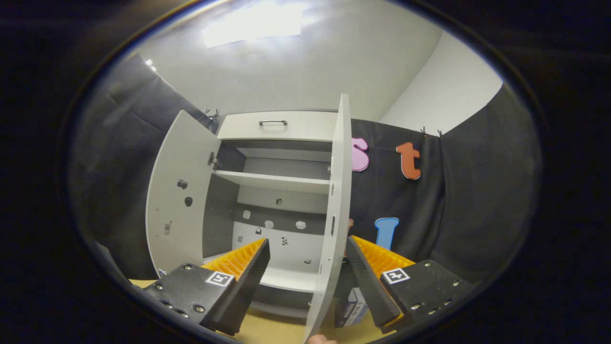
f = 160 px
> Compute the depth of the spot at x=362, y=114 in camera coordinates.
approx. 201.9 cm
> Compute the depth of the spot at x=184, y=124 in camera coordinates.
approx. 35.7 cm
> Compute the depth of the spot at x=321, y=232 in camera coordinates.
approx. 72.4 cm
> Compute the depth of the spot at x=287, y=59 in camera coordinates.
approx. 117.6 cm
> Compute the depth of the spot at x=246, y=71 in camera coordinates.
approx. 128.8 cm
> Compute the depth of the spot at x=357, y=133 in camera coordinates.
approx. 88.1 cm
